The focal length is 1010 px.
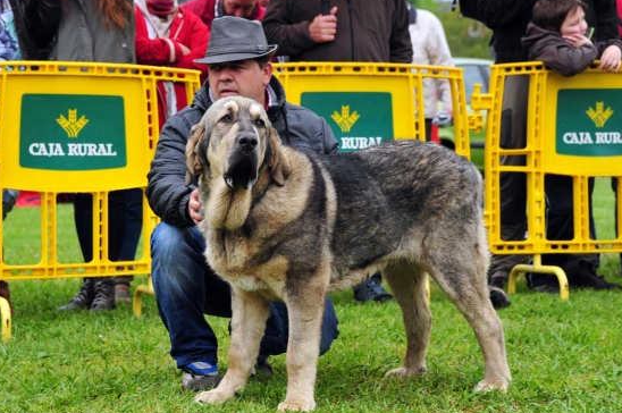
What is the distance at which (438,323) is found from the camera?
653 cm

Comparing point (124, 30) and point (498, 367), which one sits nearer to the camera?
point (498, 367)

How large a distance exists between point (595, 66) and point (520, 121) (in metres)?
0.70

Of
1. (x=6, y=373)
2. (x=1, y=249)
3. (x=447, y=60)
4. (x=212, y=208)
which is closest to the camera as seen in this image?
(x=212, y=208)

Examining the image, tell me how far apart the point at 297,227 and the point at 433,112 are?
20.0 ft

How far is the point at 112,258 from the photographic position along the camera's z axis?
722cm

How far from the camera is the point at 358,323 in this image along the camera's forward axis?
21.6 feet

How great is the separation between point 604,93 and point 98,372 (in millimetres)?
4510

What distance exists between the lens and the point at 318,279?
4.52 meters

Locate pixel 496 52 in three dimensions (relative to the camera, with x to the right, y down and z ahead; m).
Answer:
(1.54, -1.27, 8.38)

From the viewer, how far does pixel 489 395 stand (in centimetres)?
473

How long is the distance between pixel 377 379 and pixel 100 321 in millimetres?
2310

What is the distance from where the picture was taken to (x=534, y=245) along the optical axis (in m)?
7.82

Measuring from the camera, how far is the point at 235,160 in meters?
4.26

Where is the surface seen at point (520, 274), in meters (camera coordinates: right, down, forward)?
(1.80, 0.58, 8.71)

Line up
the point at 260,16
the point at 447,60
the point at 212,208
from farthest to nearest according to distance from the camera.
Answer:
the point at 447,60, the point at 260,16, the point at 212,208

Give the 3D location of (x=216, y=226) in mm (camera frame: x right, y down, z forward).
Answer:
(-420, 88, 4487)

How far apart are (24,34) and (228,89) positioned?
2.83 meters

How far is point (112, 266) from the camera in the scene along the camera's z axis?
6.92 meters

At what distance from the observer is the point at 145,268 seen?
6999 millimetres

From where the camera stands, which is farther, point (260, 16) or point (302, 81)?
point (260, 16)

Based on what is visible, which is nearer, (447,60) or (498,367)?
(498,367)

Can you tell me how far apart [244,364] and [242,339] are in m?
0.12
